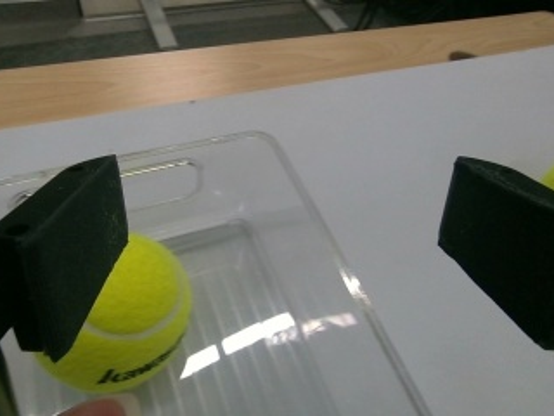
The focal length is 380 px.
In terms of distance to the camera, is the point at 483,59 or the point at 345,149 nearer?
the point at 345,149

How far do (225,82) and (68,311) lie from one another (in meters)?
0.322

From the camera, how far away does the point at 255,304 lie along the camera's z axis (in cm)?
21.1

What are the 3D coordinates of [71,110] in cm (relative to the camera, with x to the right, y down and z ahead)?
(-17.2, -8.2, 30.5)

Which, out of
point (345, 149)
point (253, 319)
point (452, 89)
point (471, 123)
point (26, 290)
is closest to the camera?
point (26, 290)

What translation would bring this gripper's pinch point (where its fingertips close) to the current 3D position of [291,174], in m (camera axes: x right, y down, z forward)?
(0.007, -0.011, 0.066)

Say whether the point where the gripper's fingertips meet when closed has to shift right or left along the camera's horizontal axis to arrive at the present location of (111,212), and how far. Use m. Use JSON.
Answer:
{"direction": "left", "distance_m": 0.040}

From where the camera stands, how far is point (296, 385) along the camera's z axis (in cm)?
19.0

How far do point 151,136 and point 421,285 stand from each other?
8.38 inches

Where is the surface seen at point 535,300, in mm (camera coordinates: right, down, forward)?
(49, 18, 73)

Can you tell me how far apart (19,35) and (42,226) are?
171.2 cm

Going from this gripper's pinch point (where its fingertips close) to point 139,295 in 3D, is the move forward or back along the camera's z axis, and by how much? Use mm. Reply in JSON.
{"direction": "forward", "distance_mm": 26}

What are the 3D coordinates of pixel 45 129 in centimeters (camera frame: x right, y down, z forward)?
(-16.7, -5.7, 26.2)

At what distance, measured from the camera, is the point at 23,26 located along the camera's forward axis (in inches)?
54.30

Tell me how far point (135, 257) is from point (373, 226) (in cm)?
16.9

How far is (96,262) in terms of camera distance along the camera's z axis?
0.082 metres

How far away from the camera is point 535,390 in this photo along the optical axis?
0.707ft

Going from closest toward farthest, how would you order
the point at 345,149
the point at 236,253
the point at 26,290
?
the point at 26,290 → the point at 236,253 → the point at 345,149

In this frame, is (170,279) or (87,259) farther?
(170,279)

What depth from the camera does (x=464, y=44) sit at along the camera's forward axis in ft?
1.613

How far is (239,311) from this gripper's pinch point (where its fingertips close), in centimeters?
11.8

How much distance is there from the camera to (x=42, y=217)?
6.6 centimetres

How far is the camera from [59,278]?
6.8cm

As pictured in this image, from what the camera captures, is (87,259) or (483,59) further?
(483,59)

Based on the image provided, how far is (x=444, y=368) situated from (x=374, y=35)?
0.391 meters

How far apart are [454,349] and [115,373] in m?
0.183

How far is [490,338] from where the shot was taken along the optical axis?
0.229 metres
